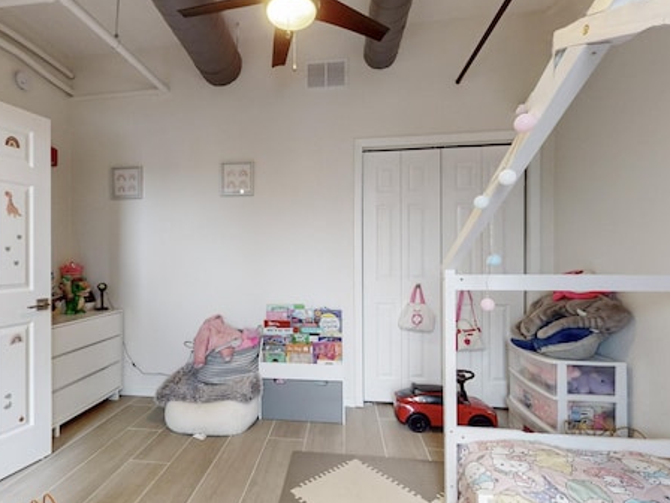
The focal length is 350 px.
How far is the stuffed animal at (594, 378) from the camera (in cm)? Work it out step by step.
Opposite edges: (567, 379), (615, 381)
Actual size: about 25.3 cm
Apparent size = sqrt((615 - 567)^2 + (381 - 379)^2) = 48 px
Depth = focal length * actual size / apparent size = 350 * 25.3 / 48 = 184.5 cm
